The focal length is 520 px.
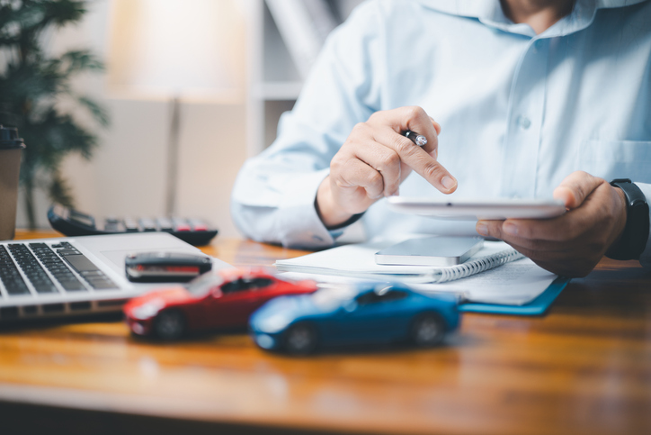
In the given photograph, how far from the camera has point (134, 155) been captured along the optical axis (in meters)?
2.19

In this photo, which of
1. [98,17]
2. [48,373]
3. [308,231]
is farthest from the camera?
[98,17]

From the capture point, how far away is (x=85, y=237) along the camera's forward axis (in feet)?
2.36

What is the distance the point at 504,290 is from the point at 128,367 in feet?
1.12

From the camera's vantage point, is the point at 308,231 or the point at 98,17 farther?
the point at 98,17

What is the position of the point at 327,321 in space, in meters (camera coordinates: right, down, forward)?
(0.00, 0.07, 0.34)

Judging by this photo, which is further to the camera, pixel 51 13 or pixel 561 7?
pixel 51 13

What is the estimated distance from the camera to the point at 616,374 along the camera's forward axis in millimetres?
318

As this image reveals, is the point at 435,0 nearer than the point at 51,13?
Yes

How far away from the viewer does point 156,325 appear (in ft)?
1.19

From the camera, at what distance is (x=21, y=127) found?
66.1 inches

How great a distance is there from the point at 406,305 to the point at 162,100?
199cm

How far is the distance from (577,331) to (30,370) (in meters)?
0.39

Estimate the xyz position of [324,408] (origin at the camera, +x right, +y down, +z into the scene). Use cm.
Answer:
(0, 10, 26)

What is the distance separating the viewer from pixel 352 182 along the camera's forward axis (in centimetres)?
71

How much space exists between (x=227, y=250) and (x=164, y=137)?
1.48 m

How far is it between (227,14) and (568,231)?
4.67ft

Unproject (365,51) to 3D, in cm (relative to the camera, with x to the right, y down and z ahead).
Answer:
(8, -33, 105)

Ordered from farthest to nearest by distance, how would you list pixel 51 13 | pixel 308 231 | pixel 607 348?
pixel 51 13, pixel 308 231, pixel 607 348

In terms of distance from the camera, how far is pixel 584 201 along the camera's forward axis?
56 centimetres

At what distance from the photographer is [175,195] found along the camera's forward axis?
218 centimetres

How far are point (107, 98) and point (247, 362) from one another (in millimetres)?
2121

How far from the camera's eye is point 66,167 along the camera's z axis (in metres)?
2.18
